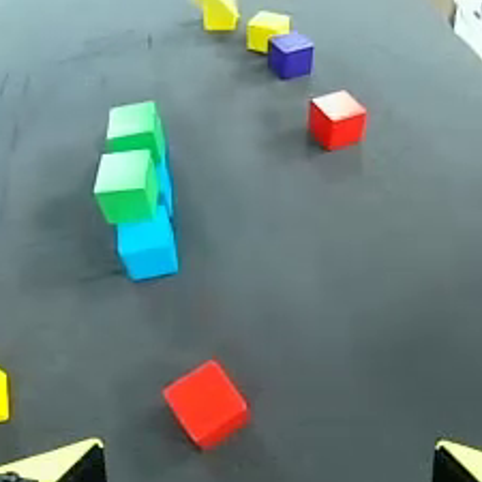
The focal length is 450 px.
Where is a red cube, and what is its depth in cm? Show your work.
Location: (206, 401)
Opposite edges: (180, 424), (235, 386)
Size in pixels = √((235 − 180)² + (424 − 386)²) = 67 px
Actual size ≈ 3.1 cm
Depth = focal length × actual size / size in pixels = 450 × 3.1 / 67 = 20.8 cm
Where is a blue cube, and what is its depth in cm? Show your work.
Location: (148, 253)
Opposite edges: (119, 252), (175, 238)
Size in pixels = √((175 − 119)² + (252 − 238)²) = 58 px
Actual size ≈ 3.3 cm
Depth = focal length × actual size / size in pixels = 450 × 3.3 / 58 = 25.6 cm
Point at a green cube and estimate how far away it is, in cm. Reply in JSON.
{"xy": [125, 187], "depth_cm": 23.0}
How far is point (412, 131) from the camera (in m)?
0.34
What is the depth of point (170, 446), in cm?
22.2
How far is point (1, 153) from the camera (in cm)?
32.9
